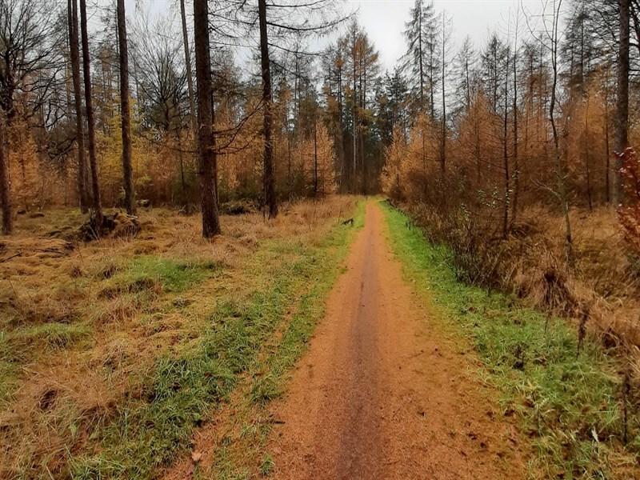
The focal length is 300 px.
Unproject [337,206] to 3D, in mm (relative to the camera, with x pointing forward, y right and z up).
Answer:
(18344, 1058, 2091)

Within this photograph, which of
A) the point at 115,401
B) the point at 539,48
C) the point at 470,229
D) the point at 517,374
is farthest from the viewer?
the point at 539,48

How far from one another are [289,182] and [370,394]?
758 inches

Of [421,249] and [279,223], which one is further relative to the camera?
[279,223]

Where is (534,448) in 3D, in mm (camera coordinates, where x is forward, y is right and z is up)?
(2291, 1643, -1600)

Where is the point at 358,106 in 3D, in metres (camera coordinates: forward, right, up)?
(31.03, 3.95, 13.85)

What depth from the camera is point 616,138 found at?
386 inches

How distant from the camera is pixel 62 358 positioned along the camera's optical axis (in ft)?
10.2

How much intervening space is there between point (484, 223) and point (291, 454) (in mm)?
8194

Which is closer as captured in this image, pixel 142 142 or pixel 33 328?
pixel 33 328

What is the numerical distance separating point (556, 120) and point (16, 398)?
70.7 ft

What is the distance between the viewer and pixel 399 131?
2678cm

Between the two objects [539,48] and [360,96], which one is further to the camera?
[360,96]

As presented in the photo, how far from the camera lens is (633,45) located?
9789mm

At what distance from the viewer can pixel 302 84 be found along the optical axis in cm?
2400

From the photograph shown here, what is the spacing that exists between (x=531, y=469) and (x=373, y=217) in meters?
15.1

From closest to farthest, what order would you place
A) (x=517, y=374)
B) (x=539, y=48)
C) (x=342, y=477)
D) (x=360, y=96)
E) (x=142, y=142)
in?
(x=342, y=477) → (x=517, y=374) → (x=539, y=48) → (x=142, y=142) → (x=360, y=96)

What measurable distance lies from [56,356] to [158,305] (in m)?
1.29

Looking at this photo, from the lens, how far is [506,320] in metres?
4.16

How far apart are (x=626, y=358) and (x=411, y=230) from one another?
9057 mm

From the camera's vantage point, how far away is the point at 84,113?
16859 mm

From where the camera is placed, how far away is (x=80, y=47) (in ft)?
44.9

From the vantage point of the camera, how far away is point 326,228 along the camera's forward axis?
11.3 metres
